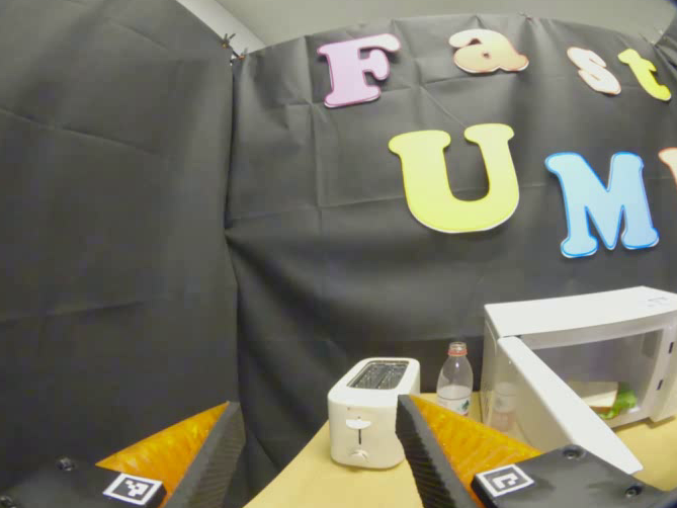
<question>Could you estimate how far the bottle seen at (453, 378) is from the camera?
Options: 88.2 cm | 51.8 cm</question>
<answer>51.8 cm</answer>
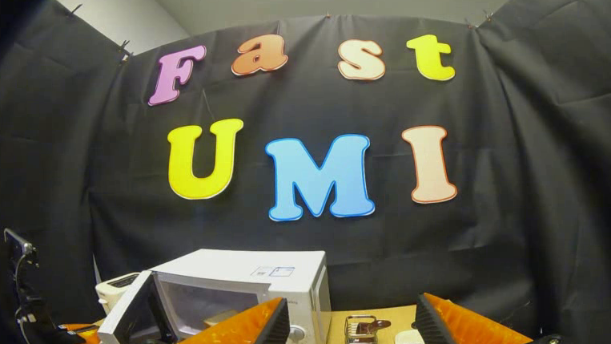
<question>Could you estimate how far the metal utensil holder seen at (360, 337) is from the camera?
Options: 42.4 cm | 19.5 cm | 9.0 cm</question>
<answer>42.4 cm</answer>
